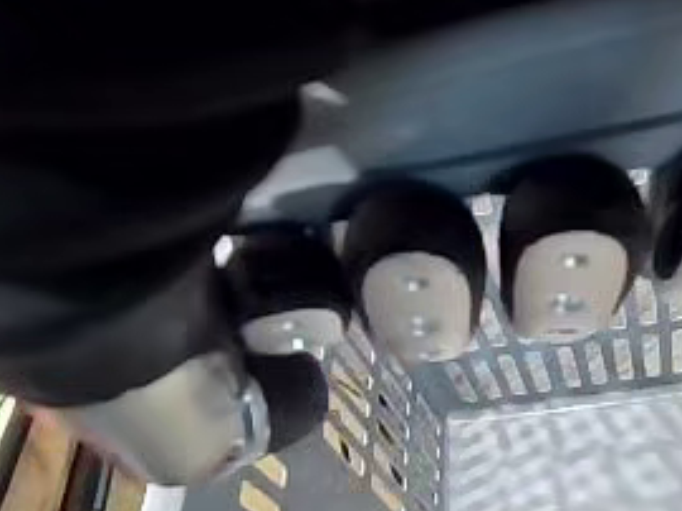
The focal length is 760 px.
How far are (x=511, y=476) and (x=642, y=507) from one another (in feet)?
0.221

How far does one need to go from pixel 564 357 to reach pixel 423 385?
3.00 inches

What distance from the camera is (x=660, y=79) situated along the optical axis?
8.0cm

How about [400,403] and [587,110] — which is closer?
[587,110]

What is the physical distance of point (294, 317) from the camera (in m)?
0.094

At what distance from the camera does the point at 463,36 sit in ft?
0.266

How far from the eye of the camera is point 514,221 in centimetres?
8.8

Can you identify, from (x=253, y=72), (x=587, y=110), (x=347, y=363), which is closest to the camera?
(x=253, y=72)

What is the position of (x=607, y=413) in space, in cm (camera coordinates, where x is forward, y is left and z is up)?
(38.5, -14.1, -8.3)

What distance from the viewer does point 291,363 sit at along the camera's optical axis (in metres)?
0.103

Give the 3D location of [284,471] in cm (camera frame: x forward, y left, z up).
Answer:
(24.6, 1.8, -7.1)

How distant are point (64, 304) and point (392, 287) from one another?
1.46 inches

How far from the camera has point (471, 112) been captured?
0.279 ft

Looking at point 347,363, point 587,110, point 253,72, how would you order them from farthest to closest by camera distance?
point 347,363
point 587,110
point 253,72

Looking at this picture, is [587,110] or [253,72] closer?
[253,72]

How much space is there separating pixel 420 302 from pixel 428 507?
0.955ft

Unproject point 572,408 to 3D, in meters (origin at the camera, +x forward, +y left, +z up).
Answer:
(0.393, -0.124, -0.081)

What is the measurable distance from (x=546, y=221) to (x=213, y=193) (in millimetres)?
38

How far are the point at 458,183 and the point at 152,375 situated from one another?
41mm

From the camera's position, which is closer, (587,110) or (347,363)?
(587,110)

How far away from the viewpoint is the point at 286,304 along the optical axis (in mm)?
93

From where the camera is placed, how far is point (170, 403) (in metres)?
0.086

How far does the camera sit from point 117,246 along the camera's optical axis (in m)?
0.065
